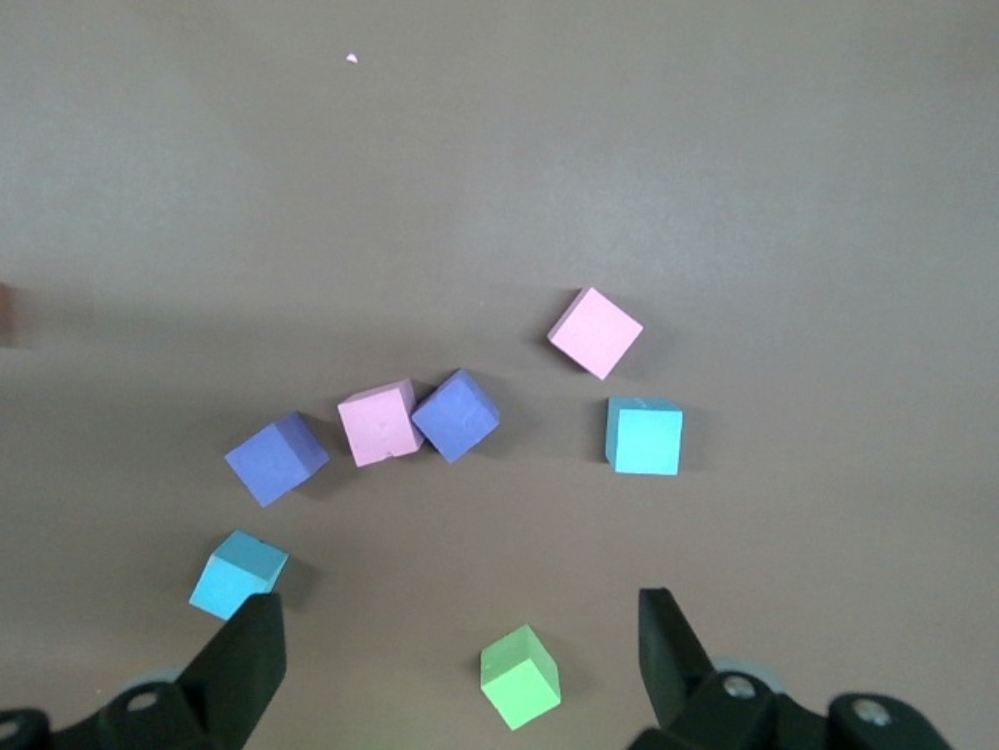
Q: Should the end effector go left or right so it's aligned with the purple block at (x=283, y=453)?
a: left
b: right
A: a: left
Q: Should the end effector go left or right so it's aligned with the pink block at (x=595, y=332)?
a: right
b: left
A: a: right
Q: Should the end effector go left or right so it's aligned with the light blue block at (x=643, y=425)?
a: left
b: right
A: b: right
